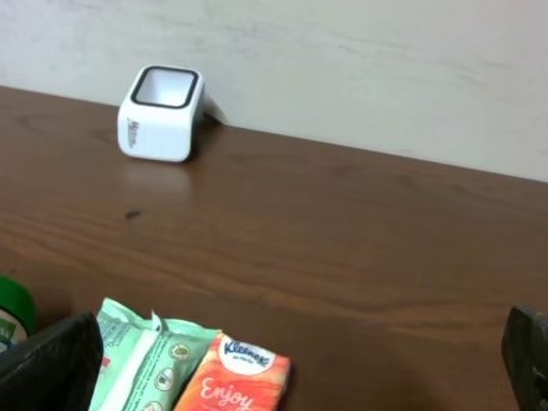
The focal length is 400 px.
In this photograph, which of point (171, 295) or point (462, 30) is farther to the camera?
point (462, 30)

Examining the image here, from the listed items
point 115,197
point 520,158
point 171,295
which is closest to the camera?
point 171,295

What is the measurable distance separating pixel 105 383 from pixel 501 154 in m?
0.558

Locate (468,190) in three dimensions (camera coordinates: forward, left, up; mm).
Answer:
(526, -264, 21)

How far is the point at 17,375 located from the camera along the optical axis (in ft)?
0.234

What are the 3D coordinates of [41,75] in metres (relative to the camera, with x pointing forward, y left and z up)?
(0.636, 0.362, 0.203)

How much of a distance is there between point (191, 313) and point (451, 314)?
213 mm

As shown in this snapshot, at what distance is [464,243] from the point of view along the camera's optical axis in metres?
0.421

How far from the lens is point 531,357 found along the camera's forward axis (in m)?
0.082

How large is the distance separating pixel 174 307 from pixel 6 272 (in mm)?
136

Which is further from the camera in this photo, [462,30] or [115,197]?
[462,30]

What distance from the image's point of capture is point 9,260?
0.336 m

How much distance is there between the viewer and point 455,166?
1.890ft

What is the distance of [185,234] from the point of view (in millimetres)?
387

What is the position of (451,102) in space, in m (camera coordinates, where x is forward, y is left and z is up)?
(0.531, -0.243, 0.141)

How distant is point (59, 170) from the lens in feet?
1.512

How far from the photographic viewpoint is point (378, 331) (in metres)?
0.308

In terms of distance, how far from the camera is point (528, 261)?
1.319 feet

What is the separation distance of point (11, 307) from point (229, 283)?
15.3cm

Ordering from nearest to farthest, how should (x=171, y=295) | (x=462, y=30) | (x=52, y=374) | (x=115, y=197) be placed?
(x=52, y=374), (x=171, y=295), (x=115, y=197), (x=462, y=30)

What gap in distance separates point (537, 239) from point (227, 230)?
35.0 centimetres

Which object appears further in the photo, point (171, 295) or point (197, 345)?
point (171, 295)

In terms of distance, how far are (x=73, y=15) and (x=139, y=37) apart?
0.100 m
